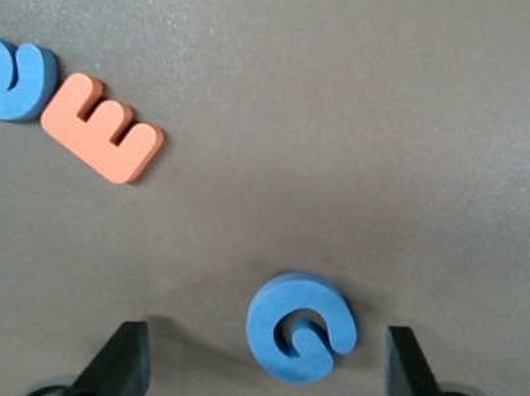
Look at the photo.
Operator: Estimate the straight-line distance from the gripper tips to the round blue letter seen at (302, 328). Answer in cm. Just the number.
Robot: 2.1
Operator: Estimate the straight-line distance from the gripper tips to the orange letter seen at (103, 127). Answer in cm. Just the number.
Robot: 8.8
